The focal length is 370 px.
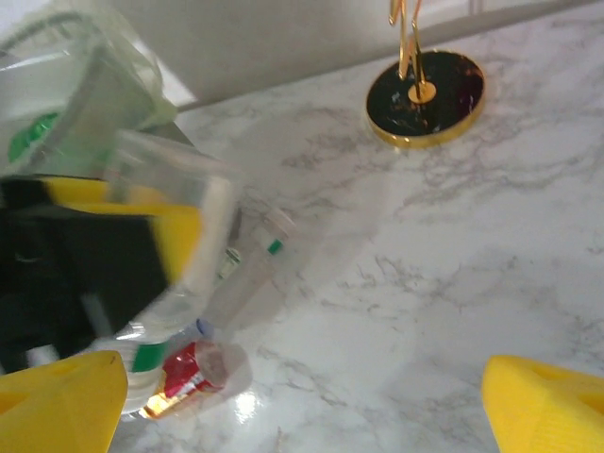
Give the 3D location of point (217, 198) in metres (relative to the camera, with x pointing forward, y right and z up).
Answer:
(0.218, -0.049, 0.018)

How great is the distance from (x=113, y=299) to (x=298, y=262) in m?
0.34

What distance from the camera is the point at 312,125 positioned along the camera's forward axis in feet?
1.89

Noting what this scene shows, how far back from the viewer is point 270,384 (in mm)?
425

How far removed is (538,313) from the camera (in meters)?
0.36

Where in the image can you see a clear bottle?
[247,288]

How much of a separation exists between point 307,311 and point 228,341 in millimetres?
110

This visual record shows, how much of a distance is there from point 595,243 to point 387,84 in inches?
12.63

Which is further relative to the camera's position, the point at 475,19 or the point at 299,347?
the point at 475,19

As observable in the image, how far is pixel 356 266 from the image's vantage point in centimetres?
44.9

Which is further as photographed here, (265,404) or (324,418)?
(265,404)

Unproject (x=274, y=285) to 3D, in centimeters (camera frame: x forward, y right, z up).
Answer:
(47.9, -3.6, -7.2)

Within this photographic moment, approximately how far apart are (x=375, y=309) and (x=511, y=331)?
0.14m

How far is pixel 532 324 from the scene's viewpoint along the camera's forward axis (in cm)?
35.5

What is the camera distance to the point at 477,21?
1.773ft

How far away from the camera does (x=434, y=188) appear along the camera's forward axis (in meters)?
0.45

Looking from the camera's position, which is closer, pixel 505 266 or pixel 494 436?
pixel 494 436

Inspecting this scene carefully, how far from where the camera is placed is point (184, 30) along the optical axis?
1.911 feet
